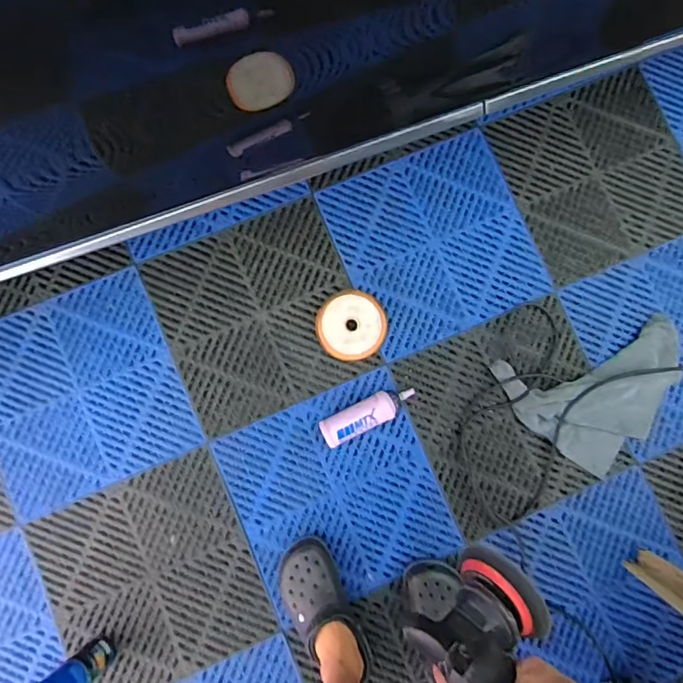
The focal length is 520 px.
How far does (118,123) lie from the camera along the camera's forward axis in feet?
3.571

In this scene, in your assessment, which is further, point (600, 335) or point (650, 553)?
point (600, 335)

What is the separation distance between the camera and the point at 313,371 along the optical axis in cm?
110.2

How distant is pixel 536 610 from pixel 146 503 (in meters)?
0.751

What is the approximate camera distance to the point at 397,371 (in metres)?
1.106

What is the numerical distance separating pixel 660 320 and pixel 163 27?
120.4cm

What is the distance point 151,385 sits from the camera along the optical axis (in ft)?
3.588

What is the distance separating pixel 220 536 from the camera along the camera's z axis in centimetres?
107.3

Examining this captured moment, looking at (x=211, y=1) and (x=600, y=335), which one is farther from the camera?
(x=600, y=335)

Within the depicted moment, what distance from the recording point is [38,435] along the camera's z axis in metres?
1.082

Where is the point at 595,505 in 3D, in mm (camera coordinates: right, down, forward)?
(527, 339, 1087)

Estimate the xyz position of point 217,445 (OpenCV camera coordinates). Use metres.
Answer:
(-0.254, 0.212, 1.086)

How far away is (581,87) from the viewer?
1168 millimetres

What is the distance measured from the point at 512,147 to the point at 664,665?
3.603ft

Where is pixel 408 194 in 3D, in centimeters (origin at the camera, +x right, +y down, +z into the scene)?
(14.6, -32.1, 112.8)

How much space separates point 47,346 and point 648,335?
4.199ft

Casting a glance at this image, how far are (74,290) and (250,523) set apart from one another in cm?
60.6

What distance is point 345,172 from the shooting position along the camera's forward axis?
44.37 inches

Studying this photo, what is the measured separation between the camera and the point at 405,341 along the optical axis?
111.2 centimetres

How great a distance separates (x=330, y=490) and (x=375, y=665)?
1.114ft
